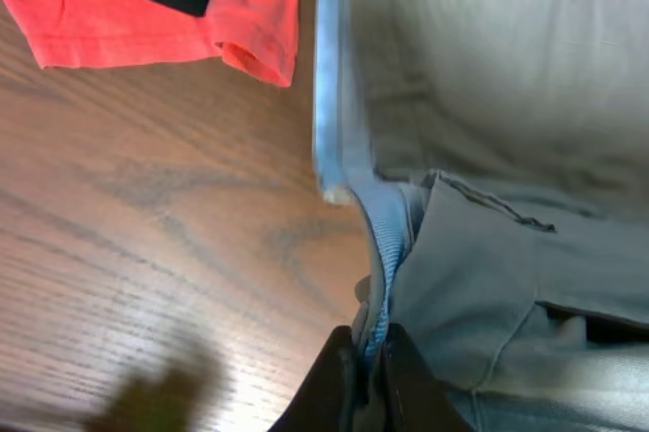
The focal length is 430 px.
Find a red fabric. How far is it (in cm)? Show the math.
Position in the image: (93, 27)
Edges: (16, 21), (296, 21)
Apparent size = 296 - 16 = 280 px
Physical size ≈ 16.7 cm
Depth = focal length · physical size / apparent size = 430 · 16.7 / 280 = 25.6 cm
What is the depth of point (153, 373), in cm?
27.1
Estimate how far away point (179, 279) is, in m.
0.276
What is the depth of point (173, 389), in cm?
27.4
